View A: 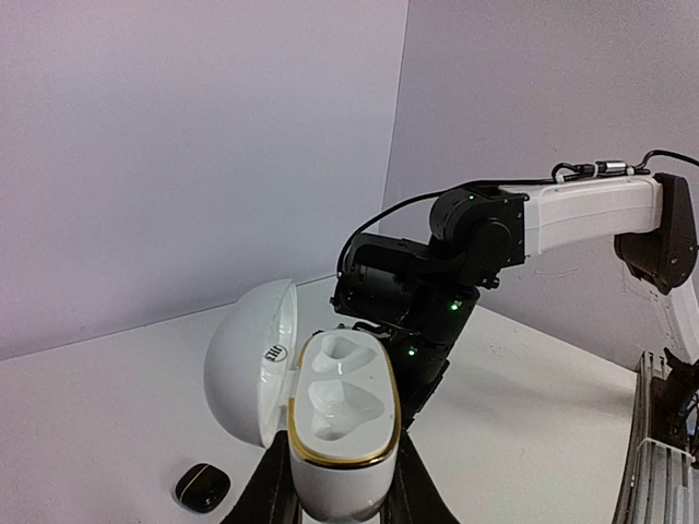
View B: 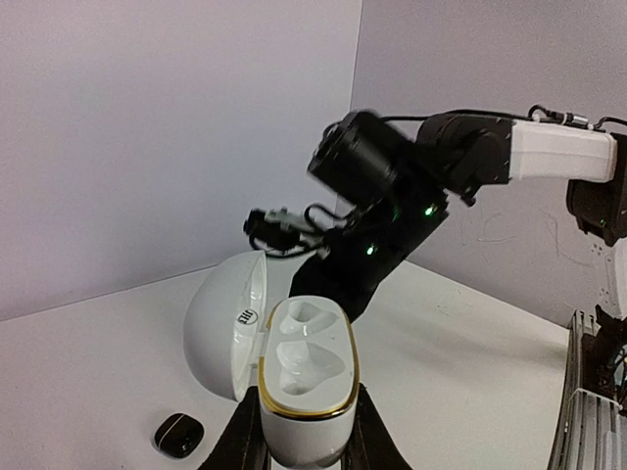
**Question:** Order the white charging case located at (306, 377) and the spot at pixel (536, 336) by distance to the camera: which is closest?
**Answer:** the white charging case located at (306, 377)

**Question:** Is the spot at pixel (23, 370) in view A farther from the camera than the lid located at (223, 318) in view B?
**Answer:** yes

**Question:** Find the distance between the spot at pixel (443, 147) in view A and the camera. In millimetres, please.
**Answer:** ~855 millimetres

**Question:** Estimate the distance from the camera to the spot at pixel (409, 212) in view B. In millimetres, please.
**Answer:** ~251 millimetres

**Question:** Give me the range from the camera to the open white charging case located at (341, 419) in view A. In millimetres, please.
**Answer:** ~70 millimetres

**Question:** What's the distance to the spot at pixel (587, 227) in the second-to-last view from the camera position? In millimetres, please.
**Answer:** ~275 millimetres

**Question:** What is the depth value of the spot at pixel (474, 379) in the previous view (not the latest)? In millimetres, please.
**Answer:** ~538 millimetres

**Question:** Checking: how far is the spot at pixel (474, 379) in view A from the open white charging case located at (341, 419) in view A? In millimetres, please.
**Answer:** ~539 millimetres

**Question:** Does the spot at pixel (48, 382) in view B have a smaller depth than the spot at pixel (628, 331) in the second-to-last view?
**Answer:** yes

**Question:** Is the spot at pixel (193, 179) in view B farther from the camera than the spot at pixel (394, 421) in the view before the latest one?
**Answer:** yes

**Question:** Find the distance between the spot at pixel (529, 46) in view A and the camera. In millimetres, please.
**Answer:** ~653 millimetres

